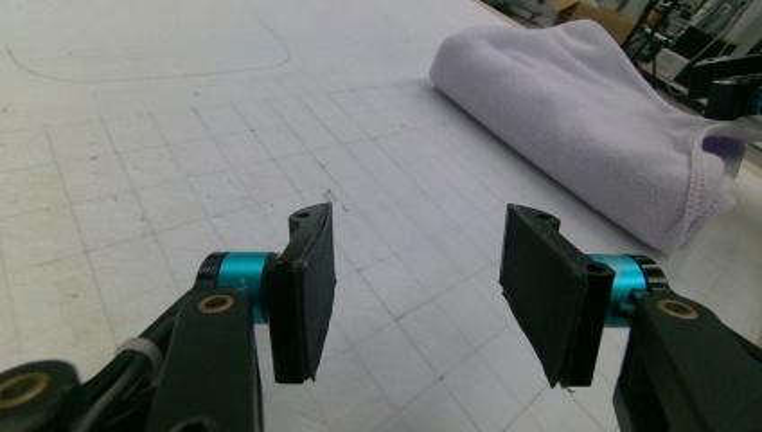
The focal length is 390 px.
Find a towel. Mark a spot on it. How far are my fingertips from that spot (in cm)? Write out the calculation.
Where the fingertips would meet: at (414, 241), depth ≈ 11.4 cm
Towel: at (549, 85), depth ≈ 24.6 cm
Forward = object depth - fingertip depth = 24.6 - 11.4 = 13.2 cm
Right of the fingertips ≈ 9.7 cm
Down from the fingertips ≈ -9.0 cm
Straight-line distance = √(forward² + right² + down²) = √(13.2² + 9.7² + (-9.0)²) = 18.7 cm
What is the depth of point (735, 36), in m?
2.557
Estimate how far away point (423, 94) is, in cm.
27.6
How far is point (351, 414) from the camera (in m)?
0.116
